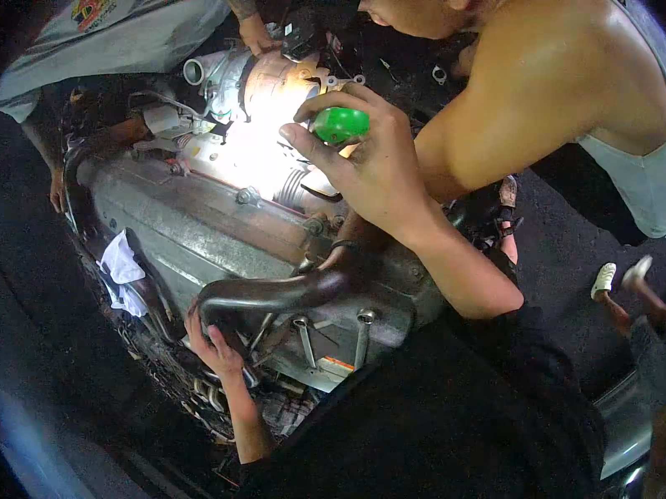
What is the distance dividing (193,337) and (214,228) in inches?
7.52

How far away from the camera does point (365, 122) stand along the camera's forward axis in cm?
14.5

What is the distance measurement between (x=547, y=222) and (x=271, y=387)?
1557 millimetres

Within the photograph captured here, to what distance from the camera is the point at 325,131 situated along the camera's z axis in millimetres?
174

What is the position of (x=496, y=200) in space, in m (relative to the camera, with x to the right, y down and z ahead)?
(0.712, -0.228, 0.942)

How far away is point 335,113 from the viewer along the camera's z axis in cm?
14.2

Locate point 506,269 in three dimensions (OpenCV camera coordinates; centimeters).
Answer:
(47.9, 4.9, 58.7)

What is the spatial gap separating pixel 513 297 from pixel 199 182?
1.815ft

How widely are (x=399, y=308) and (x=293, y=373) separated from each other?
0.280m

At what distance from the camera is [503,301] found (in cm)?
25.0

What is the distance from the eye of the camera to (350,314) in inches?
14.25

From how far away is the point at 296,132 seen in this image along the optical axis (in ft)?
0.601

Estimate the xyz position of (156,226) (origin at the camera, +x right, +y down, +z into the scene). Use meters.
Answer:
(-0.317, -0.045, 0.376)

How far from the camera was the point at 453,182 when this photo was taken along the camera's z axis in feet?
0.764

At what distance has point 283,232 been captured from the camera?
0.411m

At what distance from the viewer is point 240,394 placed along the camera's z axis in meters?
0.379

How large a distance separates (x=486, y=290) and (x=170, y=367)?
138.3cm

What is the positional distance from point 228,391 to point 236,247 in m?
0.252
